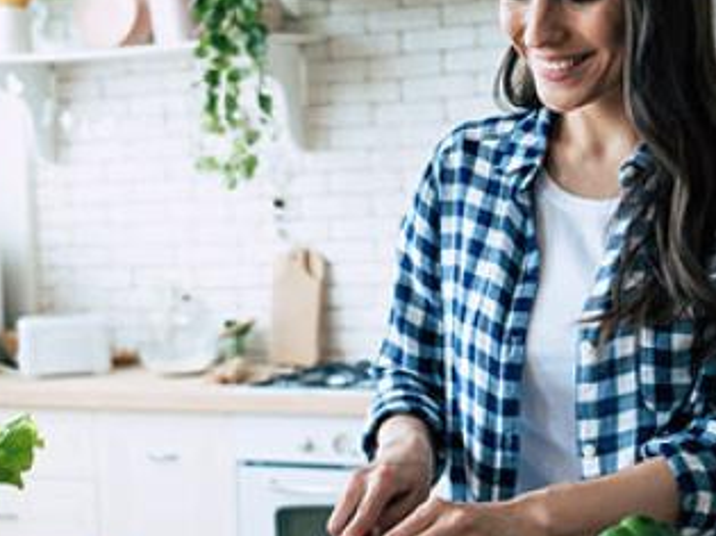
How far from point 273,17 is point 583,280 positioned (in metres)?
2.80

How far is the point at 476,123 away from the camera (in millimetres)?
2457

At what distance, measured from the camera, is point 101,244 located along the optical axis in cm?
539

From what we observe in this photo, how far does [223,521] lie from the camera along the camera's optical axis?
4.41 metres

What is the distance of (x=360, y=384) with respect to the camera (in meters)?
4.34

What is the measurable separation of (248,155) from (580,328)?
2792mm

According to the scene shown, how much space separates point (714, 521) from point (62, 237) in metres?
3.72

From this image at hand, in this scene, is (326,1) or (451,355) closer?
(451,355)

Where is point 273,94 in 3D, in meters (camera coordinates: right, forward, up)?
(-0.25, 4.94, 0.52)

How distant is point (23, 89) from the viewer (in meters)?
5.27

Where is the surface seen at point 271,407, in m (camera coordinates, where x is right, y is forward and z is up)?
(-0.23, 4.30, -0.37)

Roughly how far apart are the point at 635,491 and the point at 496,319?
0.37 metres

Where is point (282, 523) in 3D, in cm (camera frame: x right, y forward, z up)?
(-14, 314, -49)

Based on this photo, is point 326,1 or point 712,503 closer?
point 712,503

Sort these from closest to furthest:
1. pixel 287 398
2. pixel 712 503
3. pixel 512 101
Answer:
pixel 712 503 < pixel 512 101 < pixel 287 398

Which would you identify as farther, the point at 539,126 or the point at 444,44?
the point at 444,44

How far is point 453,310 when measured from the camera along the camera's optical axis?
234 cm

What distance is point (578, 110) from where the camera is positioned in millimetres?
2256

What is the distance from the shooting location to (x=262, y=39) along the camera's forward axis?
471 centimetres

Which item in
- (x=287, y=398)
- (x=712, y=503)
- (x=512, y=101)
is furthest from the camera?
(x=287, y=398)

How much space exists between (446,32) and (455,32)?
0.03m

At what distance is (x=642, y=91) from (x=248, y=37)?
2.72 meters

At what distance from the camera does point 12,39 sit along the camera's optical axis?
17.2 feet
